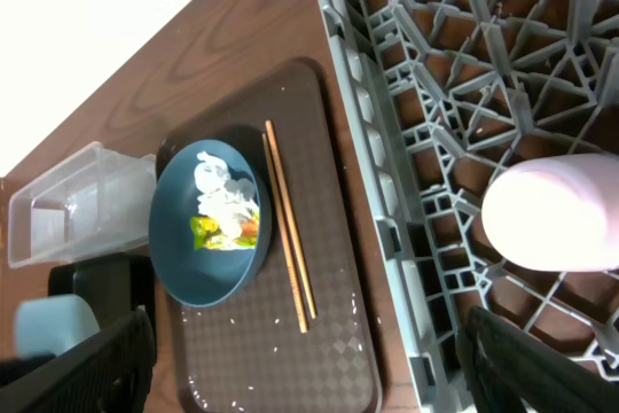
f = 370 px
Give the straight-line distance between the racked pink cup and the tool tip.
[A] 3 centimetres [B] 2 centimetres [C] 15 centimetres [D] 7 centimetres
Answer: [C] 15 centimetres
